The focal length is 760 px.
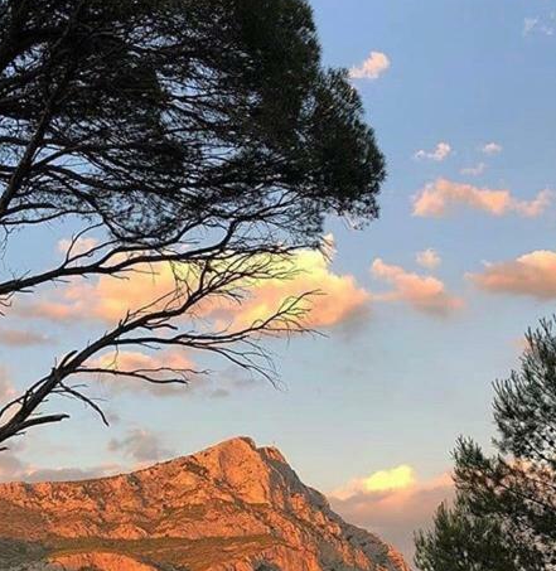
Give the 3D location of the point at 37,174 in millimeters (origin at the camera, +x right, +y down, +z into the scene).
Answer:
(-2129, -980, 6646)

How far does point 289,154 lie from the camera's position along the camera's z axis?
7001 mm

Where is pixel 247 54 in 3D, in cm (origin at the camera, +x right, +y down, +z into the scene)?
(-27, -200, 676)

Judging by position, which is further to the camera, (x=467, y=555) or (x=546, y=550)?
(x=467, y=555)

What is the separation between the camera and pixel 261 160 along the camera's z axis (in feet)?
23.5

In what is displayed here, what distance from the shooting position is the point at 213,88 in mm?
6987

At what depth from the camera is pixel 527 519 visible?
14184 millimetres

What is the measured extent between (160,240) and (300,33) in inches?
93.1

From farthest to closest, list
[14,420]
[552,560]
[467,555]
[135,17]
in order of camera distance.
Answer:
[467,555]
[552,560]
[135,17]
[14,420]

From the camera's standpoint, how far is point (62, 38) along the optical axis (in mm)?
6124

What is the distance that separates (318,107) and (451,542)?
575 inches

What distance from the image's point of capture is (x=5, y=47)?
20.1 ft

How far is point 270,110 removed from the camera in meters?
6.77

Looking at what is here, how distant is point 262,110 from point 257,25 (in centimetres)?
69

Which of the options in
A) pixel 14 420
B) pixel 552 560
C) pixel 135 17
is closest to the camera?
pixel 14 420

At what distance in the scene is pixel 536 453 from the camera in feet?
47.8

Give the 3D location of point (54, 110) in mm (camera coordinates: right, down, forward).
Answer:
(-1868, -1462, 6336)

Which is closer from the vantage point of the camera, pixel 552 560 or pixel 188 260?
pixel 188 260

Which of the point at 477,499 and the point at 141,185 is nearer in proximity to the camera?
the point at 141,185

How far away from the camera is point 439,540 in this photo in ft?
63.3

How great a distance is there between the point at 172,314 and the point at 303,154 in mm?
2130

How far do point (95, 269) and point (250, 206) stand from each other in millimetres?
1799

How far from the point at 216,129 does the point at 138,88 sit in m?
0.80
